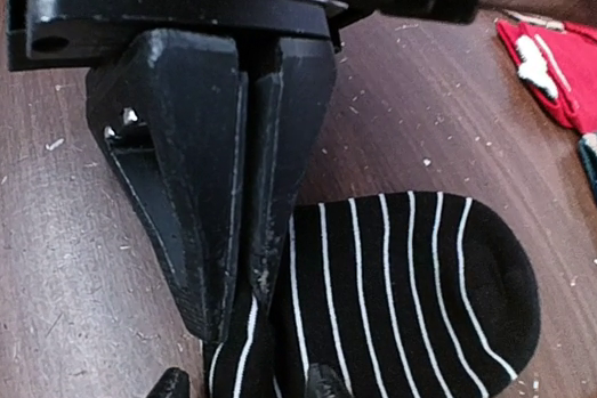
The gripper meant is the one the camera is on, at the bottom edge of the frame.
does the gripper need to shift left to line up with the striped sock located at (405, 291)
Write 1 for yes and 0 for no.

0

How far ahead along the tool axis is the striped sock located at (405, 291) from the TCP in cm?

3.3

